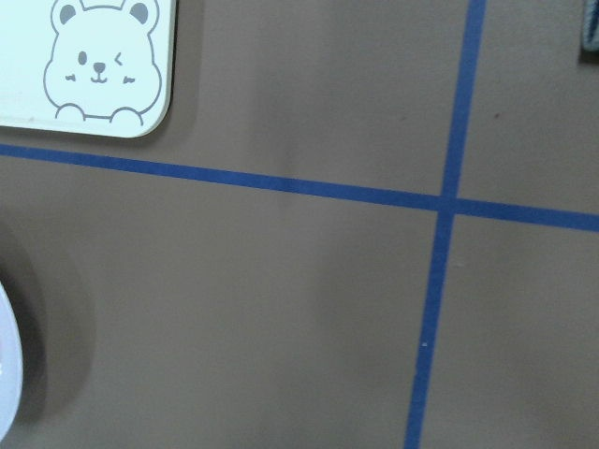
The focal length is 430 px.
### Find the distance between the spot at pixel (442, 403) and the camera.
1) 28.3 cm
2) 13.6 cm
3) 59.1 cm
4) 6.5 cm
1

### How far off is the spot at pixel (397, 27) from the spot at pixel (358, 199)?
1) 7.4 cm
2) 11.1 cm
2

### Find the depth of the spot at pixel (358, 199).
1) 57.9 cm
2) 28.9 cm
2

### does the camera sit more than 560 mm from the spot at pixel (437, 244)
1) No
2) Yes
1

